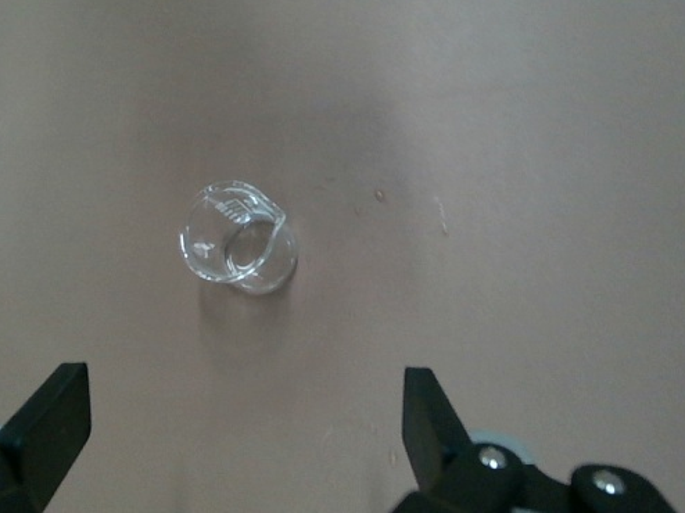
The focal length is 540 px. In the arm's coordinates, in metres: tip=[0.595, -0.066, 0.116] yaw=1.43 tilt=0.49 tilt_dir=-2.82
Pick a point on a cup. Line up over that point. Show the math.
Cup: at (237, 241)
Spot straight below the gripper: (319, 370)
Gap right in the image: about -0.045 m
Gap up in the image: about 0.070 m
Image right, in the arm's axes = (cos(yaw), sin(yaw)) = (cos(1.43), sin(1.43)) = (0.140, 0.990)
Image up, in the arm's axes = (-sin(yaw), cos(yaw)) = (-0.990, 0.140)
Move = gap right * image right + gap up * image up = -0.045 * (0.140, 0.990) + 0.070 * (-0.990, 0.140) = (-0.076, -0.035) m
Goal = tip + move = (0.595, -0.066) + (-0.076, -0.035) = (0.519, -0.101) m
Length of the move = sqrt((-0.076)^2 + (-0.035)^2) = 0.084 m
Lined up to begin with (within 0.02 m)? 0.084 >= 0.02, so no
